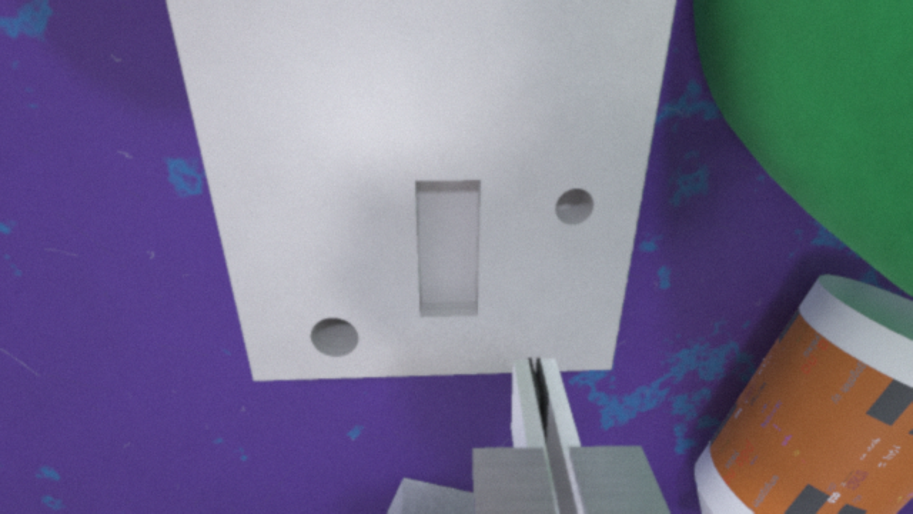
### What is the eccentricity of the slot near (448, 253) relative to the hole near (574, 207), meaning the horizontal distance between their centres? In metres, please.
0.041

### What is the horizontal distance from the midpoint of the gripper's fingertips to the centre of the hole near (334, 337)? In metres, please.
0.060

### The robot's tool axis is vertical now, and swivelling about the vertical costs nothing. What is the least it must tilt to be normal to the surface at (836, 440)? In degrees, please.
46

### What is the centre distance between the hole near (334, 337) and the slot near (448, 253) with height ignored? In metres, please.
0.049

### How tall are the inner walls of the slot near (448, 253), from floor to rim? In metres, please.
0.009

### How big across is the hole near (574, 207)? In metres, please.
0.012

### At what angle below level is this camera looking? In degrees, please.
64

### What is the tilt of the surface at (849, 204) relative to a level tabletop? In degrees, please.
85

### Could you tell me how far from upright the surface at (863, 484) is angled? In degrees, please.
70

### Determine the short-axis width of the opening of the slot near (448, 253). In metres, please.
0.019

